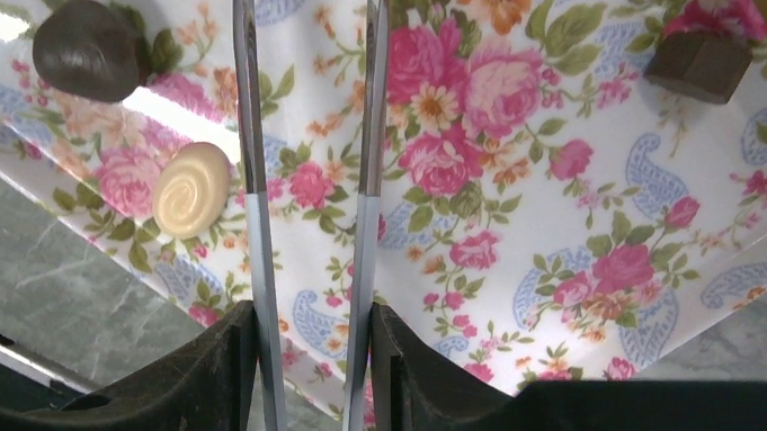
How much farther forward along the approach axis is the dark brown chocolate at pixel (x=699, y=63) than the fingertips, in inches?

Still 2.4 inches.

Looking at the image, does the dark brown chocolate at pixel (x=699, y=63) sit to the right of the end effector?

yes

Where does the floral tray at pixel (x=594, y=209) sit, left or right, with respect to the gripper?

The floral tray at pixel (x=594, y=209)? right.

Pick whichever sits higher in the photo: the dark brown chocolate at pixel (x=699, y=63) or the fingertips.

In the photo, the dark brown chocolate at pixel (x=699, y=63) appears higher than the fingertips.

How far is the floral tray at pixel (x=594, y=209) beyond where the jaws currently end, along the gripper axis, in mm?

Approx. 56 millimetres.

